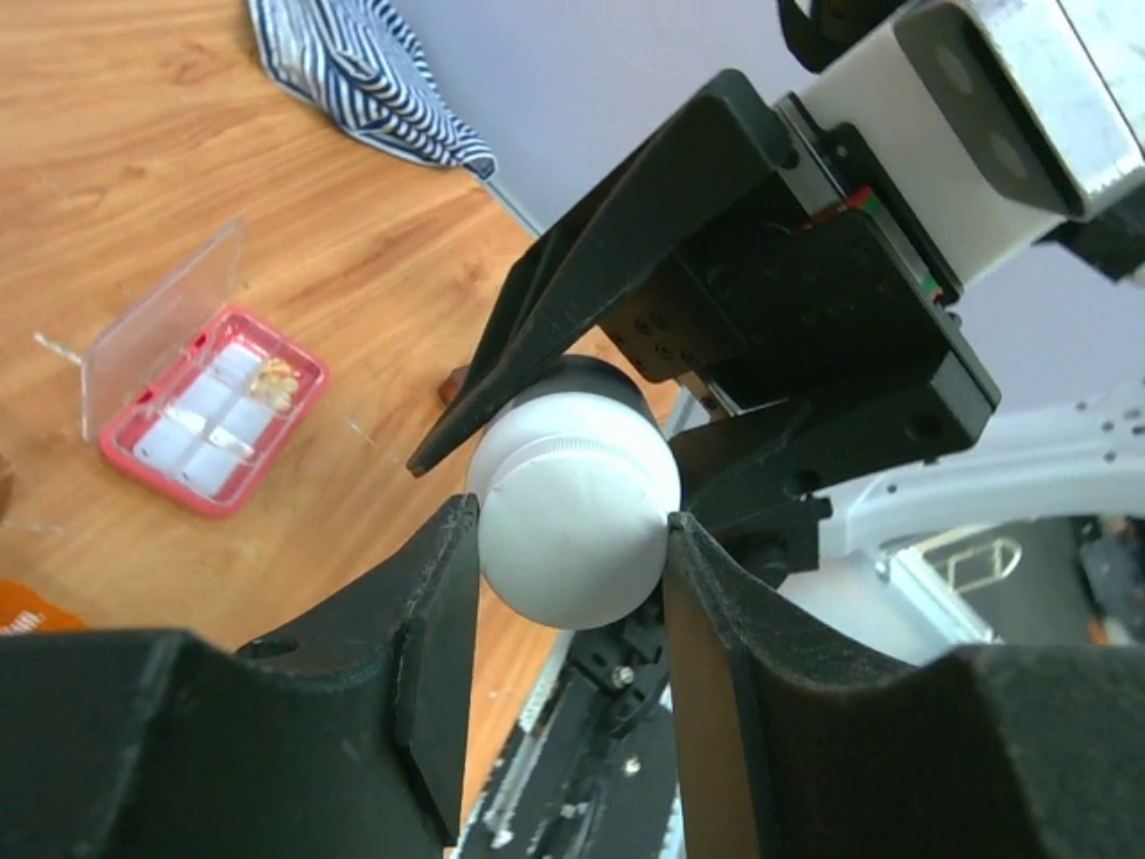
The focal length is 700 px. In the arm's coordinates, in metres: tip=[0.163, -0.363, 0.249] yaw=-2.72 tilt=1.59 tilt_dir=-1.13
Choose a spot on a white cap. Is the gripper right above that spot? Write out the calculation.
White cap: pixel (575, 478)
Going straight down, the gripper lands at: (580, 522)
Error right in the picture ≈ -0.011 m
Error up in the picture ≈ -0.003 m
Picture right, in the arm's axes = (cos(yaw), sin(yaw)) = (cos(-2.72), sin(-2.72)) = (-0.912, -0.409)
Picture up, in the arm's axes = (-sin(yaw), cos(yaw)) = (0.409, -0.912)
Move = error right × picture right + error up × picture up = -0.011 × (-0.912, -0.409) + (-0.003) × (0.409, -0.912) = (0.009, 0.007) m
New position = tip + move = (0.163, -0.363) + (0.009, 0.007) = (0.172, -0.356) m
Distance to move = √(0.009² + 0.007²) = 0.011 m
Lined up (within 0.02 m)? 0.011 < 0.02, so yes
